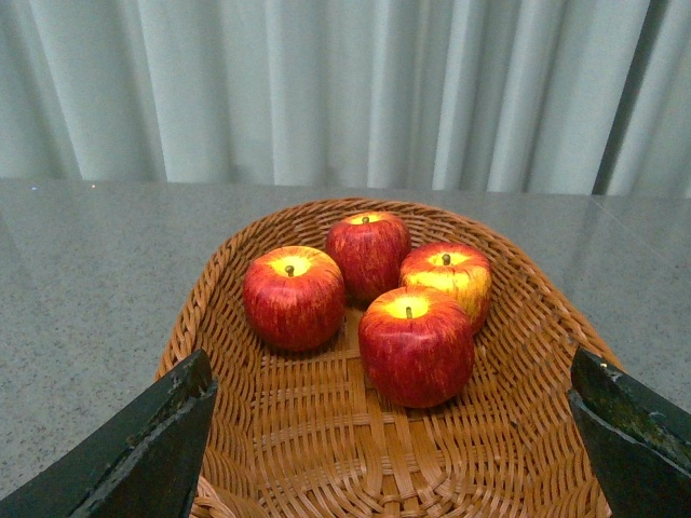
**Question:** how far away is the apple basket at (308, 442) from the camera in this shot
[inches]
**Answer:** about 9.7 inches

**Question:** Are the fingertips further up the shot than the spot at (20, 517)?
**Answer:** yes

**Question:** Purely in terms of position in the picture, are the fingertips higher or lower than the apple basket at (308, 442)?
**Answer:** higher

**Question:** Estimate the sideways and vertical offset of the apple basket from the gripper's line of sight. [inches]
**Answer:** left 1.2 inches and down 5.6 inches

